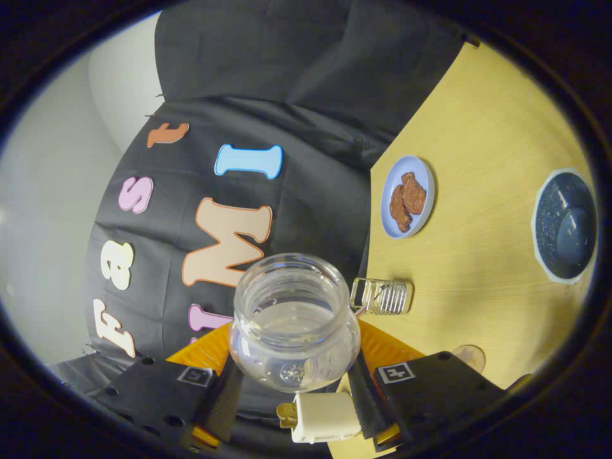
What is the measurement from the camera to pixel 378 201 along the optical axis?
1.980 feet

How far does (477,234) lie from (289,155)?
29.30 inches

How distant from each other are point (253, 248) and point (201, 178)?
1.372ft

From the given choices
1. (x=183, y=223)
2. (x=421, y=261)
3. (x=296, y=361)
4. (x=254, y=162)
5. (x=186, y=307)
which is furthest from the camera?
(x=254, y=162)

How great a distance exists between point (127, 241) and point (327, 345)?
1014mm

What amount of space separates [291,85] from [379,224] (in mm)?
898

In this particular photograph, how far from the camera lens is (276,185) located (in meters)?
0.77

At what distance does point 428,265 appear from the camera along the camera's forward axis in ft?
1.05

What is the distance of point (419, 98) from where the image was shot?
667 millimetres

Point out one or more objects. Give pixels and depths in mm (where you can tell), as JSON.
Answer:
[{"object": "dark bowl", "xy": [565, 224]}, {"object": "blue plate", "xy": [408, 196], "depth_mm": 407}, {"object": "clear bottle", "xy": [294, 322]}, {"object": "ribbed glass cup", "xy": [384, 296]}]

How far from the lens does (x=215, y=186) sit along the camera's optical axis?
2.500 feet

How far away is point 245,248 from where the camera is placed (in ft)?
2.26

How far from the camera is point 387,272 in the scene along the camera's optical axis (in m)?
0.45

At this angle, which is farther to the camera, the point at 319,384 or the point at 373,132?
the point at 373,132

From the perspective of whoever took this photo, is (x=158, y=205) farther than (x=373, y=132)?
No

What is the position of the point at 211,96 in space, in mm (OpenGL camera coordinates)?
(-577, 964, -943)

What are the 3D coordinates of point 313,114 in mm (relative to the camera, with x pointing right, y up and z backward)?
(44, 659, -894)

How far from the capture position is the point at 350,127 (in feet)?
2.82
